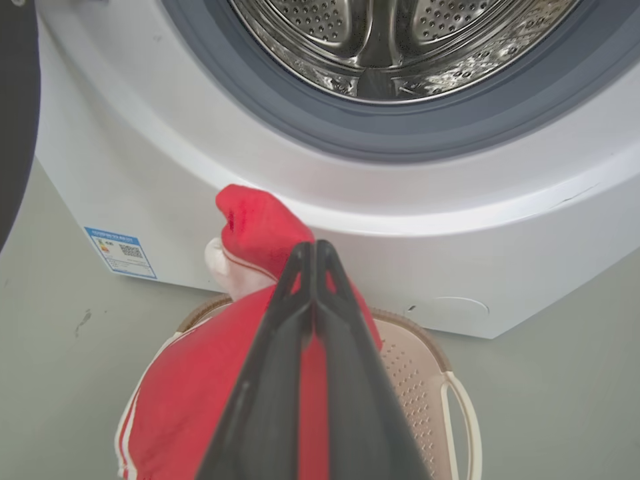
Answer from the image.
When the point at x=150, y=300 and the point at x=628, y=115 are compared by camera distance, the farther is the point at x=150, y=300.
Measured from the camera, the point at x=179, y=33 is 229 mm away.
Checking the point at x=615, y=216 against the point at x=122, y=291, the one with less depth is the point at x=615, y=216.
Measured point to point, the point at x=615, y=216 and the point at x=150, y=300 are 573 mm apart.
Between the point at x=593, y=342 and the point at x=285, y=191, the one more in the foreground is the point at x=285, y=191.
